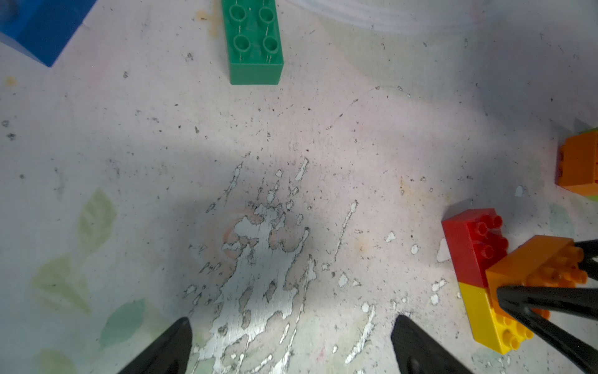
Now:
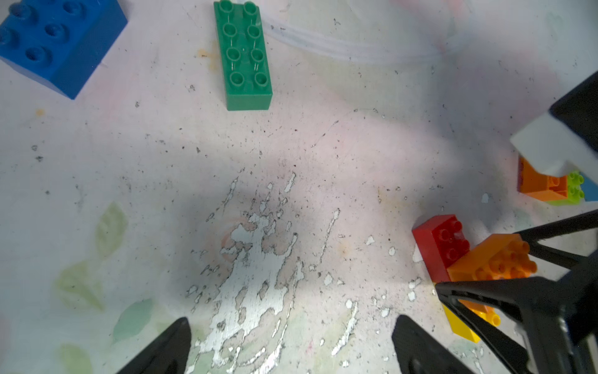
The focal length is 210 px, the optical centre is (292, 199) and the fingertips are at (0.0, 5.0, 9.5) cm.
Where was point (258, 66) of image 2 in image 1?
[267, 29]
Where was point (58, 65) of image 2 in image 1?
[26, 21]
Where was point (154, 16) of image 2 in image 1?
out of view
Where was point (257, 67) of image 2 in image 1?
[267, 30]
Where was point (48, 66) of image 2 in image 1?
[13, 23]
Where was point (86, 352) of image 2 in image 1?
[70, 358]
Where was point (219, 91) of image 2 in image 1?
[221, 62]
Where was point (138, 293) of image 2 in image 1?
[129, 293]
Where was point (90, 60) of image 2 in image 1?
[68, 19]
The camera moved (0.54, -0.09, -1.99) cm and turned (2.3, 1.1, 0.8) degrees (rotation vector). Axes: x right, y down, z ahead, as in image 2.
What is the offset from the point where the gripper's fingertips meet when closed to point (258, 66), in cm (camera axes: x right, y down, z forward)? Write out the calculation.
In image 1: (267, 29)
Lens distortion: small
Without the rotation = (267, 29) rotated by (-2.3, -1.1, -0.8) degrees = (261, 42)
Shift in y = 42 - 66 = -24 px
Pixels from centre = 42 - 199 = -157 px
Depth = (focal length * move down - pixels from centre * move ahead) / shift = (210 * (-0.09) - (-157) * (-1.99)) / (-24) = (-18.9 - 312.43) / (-24) = -331.33 / (-24) = 13.8 cm
Right of the camera: about -2.2 cm
Down from the camera: about -8.2 cm
From the fingertips = (right, down, depth) - fingertips = (-2.2, -8.2, 13.8) - (0.0, 5.0, 9.5) = (-2.2, -13.2, 4.3) cm
Would the fingertips close on that exact spot? no
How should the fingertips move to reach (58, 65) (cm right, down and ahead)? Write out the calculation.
In image 1: (26, 21)
Lens distortion: small
Without the rotation = (26, 21) rotated by (-2.3, -1.1, -0.8) degrees = (22, 35)
Shift in x = 22 - 58 = -36 px
Pixels from centre = 22 - 292 = -270 px
Depth = (focal length * move right - pixels from centre * move ahead) / shift = (210 * 0.54 - (-270) * (-1.99)) / (-36) = (113.4 - 537.3) / (-36) = -423.9 / (-36) = 11.8 cm
Right of the camera: about -13.1 cm
Down from the camera: about -7.1 cm
From the fingertips = (right, down, depth) - fingertips = (-13.1, -7.1, 11.8) - (0.0, 5.0, 9.5) = (-13.1, -12.1, 2.3) cm
Would the fingertips close on that exact spot? no
